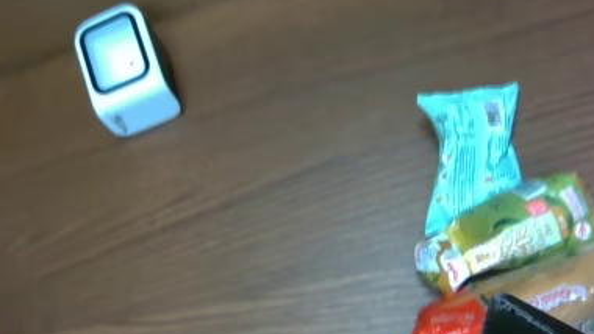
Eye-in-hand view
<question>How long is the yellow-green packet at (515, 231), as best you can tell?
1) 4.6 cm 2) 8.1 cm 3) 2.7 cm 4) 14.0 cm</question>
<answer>4)</answer>
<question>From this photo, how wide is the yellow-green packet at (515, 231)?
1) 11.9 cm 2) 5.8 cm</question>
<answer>2)</answer>
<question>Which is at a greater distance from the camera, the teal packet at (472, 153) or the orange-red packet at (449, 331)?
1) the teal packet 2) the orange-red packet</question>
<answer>1)</answer>
